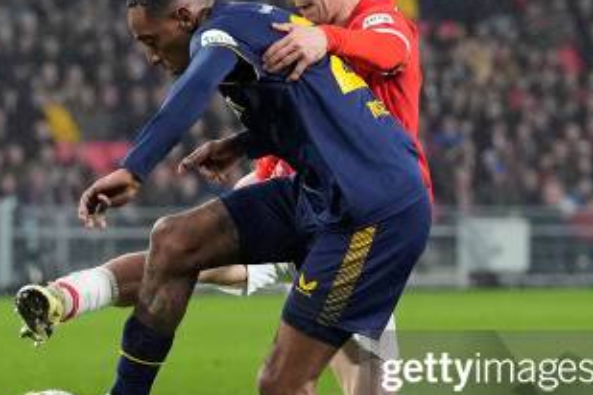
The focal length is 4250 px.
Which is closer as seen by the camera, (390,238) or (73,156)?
(390,238)

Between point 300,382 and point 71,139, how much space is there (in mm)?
48608

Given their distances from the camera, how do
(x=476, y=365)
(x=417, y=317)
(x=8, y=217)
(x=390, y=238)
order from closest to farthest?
(x=390, y=238), (x=476, y=365), (x=417, y=317), (x=8, y=217)

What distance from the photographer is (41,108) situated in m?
61.6

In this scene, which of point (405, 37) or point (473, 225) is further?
point (473, 225)

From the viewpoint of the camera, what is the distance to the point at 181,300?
1342 cm

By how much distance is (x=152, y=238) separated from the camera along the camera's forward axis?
1358 centimetres

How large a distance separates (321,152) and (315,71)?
24cm

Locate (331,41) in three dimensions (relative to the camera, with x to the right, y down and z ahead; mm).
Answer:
(105, -475, 12916)

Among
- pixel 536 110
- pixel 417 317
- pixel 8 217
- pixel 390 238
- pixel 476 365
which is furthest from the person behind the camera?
pixel 536 110

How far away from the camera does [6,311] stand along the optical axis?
5098 centimetres

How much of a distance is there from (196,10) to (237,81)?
0.27 meters

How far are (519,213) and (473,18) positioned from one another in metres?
8.87

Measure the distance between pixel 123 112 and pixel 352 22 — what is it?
48.3 metres

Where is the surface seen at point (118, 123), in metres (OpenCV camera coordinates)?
(-2.59, -1.07, 61.72)

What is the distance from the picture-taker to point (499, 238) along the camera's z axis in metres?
63.8

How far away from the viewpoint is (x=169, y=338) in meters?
13.5

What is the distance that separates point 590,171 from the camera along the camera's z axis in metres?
66.4

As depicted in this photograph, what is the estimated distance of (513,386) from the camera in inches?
1014

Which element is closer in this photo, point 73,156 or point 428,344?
point 428,344

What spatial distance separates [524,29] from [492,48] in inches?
91.7

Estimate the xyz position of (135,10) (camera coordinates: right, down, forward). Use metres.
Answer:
(-0.48, -0.56, 12.68)

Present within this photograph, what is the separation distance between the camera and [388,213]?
12809 mm
